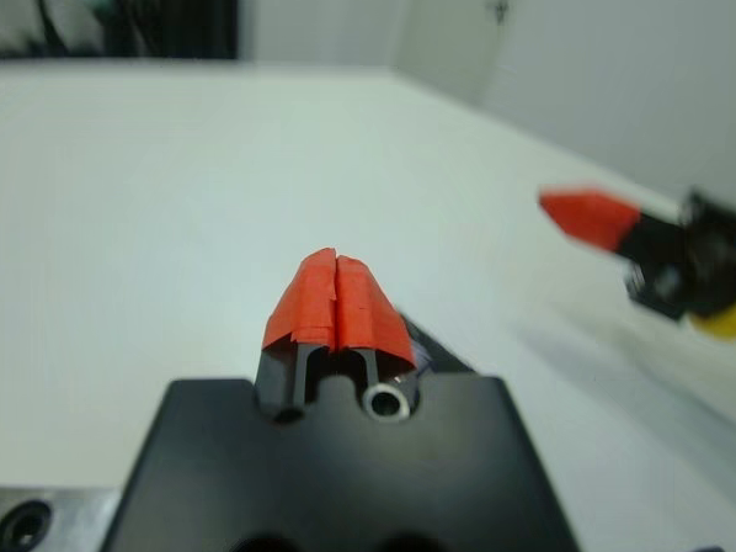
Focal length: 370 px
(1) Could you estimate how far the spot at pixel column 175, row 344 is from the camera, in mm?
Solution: Approx. 188 mm
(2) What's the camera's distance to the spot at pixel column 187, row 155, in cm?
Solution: Approx. 37.4 cm
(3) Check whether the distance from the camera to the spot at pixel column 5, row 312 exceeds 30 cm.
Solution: No
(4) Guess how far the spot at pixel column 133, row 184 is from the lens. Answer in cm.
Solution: Approx. 30.5 cm
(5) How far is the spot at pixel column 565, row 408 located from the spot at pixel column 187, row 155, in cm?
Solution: Approx. 39.2 cm
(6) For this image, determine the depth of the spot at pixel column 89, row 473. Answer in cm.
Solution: Approx. 13.1 cm
